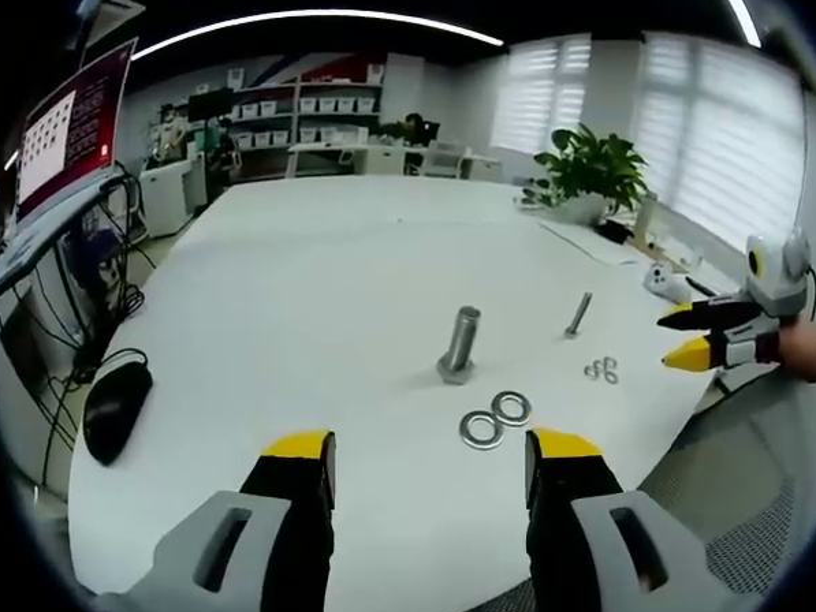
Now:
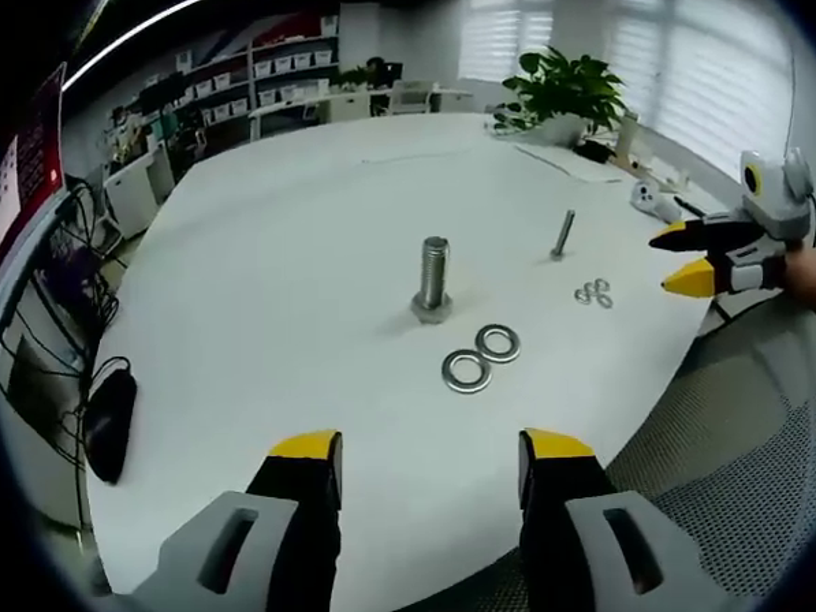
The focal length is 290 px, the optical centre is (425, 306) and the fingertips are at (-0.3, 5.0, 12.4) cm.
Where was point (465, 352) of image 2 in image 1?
[482, 413]
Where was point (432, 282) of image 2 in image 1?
[460, 346]
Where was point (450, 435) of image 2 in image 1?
[461, 484]
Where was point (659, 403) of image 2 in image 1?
[655, 473]
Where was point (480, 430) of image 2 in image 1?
[489, 483]
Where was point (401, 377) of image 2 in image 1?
[421, 429]
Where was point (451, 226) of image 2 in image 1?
[478, 294]
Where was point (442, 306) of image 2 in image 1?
[465, 370]
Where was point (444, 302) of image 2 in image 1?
[468, 366]
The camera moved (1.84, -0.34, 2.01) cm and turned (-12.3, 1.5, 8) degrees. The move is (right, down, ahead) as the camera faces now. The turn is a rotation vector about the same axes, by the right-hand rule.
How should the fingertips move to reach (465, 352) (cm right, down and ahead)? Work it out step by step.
Match in image 1: (482, 413)
Lens distortion: too large to triangulate
Depth ~ 21.5 cm
Right of the camera = (x - centre x) * depth / focal length = (465 - 425) * 21.5 / 290 = 3.0 cm
Down from the camera = (y - centre y) * depth / focal length = (352 - 306) * 21.5 / 290 = 3.4 cm
From the fingertips = (right, down, depth) - fingertips = (3.0, 3.4, 21.5) - (-0.3, 5.0, 12.4) = (3.3, -1.6, 9.1) cm
If I closed now, would that point be between the fingertips? no
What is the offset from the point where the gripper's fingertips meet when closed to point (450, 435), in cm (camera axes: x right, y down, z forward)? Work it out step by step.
Match in image 1: (461, 484)
Lens distortion: too large to triangulate
Depth ~ 17.0 cm
Right of the camera ~ 1.6 cm
Down from the camera ~ 8.2 cm
From the fingertips = (right, down, depth) - fingertips = (1.6, 8.2, 17.0) - (-0.3, 5.0, 12.4) = (1.9, 3.2, 4.6) cm
If I closed now, would that point be between the fingertips? no
